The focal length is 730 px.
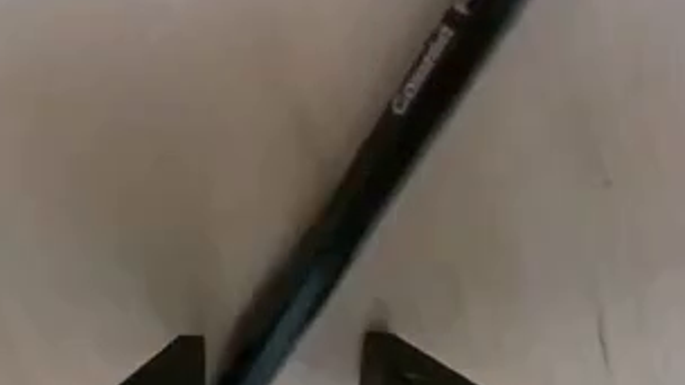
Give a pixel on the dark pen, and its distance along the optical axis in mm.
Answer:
[442, 77], 88 mm

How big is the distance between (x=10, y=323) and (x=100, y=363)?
0.046 feet

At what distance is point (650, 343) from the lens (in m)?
0.101

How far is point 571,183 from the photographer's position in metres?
0.092

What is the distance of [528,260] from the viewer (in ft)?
0.315

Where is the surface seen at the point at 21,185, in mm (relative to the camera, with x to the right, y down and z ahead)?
(-42, -1, 90)

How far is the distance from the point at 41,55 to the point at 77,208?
0.020 metres

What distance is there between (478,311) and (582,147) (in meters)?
0.024

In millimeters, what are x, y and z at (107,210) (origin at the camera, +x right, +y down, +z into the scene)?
(-31, 2, 92)

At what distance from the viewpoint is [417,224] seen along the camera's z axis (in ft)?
0.309

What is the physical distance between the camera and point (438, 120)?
0.294ft

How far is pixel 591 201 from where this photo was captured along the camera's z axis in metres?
0.093

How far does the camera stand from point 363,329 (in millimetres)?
100

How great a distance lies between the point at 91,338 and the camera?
0.098 meters

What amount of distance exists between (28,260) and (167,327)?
0.070 feet
